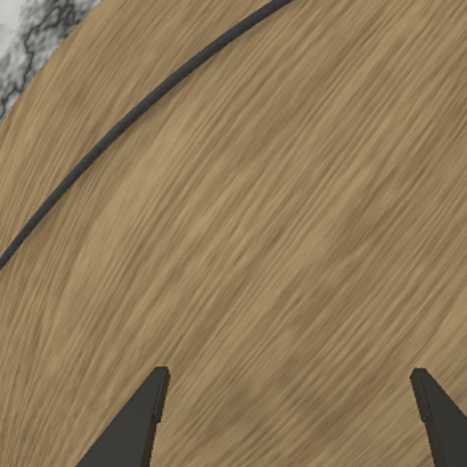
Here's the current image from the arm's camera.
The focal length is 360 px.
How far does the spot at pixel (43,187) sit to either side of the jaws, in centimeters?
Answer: left by 14.5 cm
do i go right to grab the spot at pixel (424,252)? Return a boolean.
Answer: true
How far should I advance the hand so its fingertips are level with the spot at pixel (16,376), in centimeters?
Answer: 3.2 cm
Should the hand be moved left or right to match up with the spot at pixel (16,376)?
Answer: left
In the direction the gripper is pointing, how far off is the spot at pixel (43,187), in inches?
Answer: 3.5 in
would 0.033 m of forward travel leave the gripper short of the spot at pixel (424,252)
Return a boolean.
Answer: true
